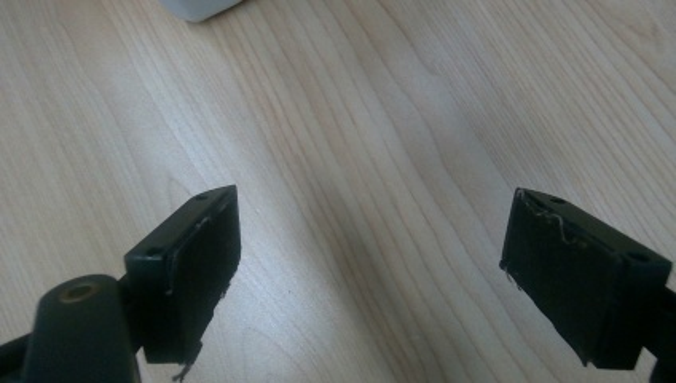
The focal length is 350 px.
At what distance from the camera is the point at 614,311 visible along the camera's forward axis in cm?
6.5

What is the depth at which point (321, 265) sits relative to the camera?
149 millimetres

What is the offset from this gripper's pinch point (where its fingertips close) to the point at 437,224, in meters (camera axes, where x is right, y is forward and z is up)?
(0.035, 0.037, -0.005)

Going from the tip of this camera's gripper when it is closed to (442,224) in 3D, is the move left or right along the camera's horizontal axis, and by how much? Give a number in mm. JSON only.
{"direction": "right", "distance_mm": 37}

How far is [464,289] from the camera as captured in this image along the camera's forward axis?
14.6cm

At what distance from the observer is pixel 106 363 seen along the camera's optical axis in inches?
1.89

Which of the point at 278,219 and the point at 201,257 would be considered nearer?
the point at 201,257

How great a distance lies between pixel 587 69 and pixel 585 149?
0.119 ft

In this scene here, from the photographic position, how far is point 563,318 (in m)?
0.077

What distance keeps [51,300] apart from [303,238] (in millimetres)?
97

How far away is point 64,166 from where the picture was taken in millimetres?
157

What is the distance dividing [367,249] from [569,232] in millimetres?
85

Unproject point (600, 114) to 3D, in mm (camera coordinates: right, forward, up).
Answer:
(116, 151, 34)

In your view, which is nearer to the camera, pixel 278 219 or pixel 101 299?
pixel 101 299

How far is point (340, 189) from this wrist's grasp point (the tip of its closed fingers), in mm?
42

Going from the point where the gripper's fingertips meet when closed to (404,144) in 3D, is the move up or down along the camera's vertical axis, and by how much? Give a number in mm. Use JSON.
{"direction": "up", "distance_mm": 29}

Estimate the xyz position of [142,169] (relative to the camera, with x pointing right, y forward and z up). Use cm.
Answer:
(-8.8, 15.6, 1.0)

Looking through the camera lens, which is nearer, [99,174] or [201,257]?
[201,257]

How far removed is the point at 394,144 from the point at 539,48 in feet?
0.258

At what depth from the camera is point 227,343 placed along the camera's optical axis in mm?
148

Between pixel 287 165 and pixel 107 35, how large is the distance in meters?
0.108

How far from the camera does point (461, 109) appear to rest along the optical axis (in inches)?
6.03

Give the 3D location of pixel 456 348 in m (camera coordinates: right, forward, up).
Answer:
(0.050, 0.144, -0.065)

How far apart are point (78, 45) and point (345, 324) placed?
7.05 inches

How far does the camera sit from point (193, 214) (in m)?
0.079
